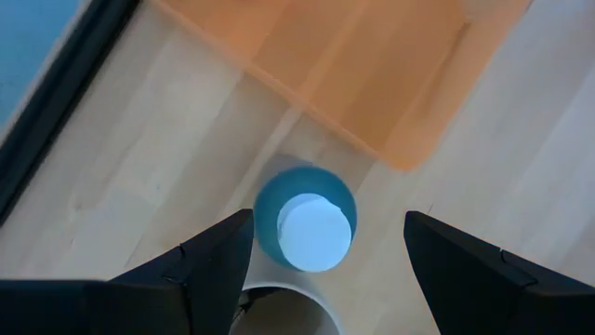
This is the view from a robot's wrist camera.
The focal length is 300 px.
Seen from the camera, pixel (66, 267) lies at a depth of 25.4 cm.
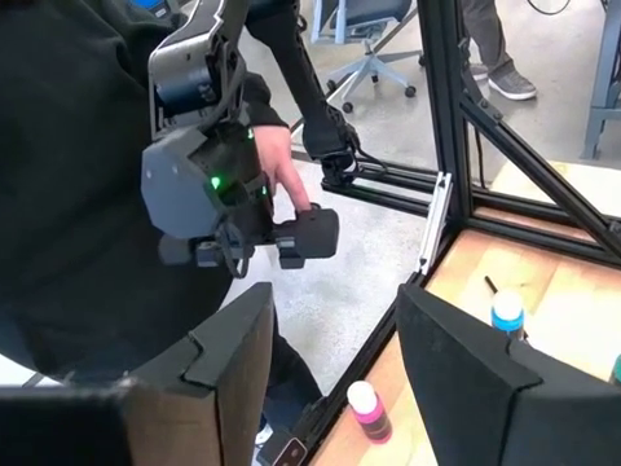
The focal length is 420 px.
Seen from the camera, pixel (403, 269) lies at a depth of 169.6 cm.
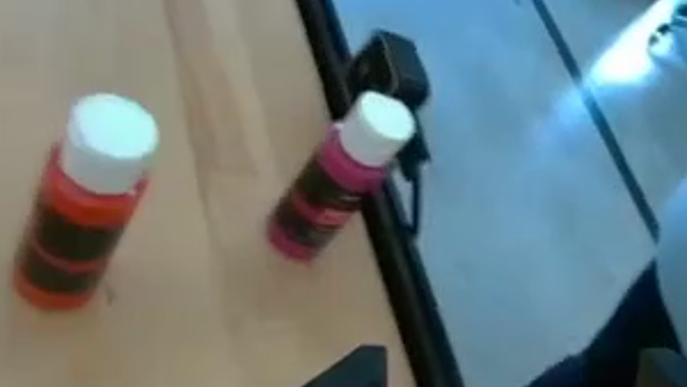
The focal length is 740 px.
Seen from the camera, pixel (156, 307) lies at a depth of 33.7 cm.
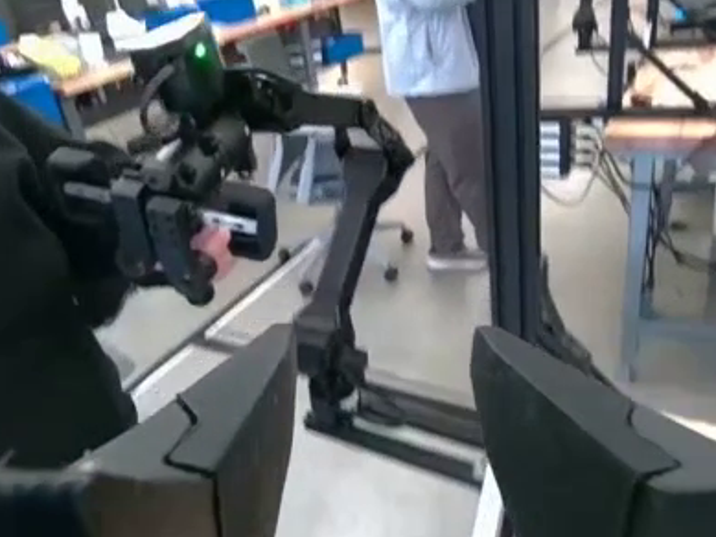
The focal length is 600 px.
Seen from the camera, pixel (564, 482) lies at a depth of 7.5 cm.
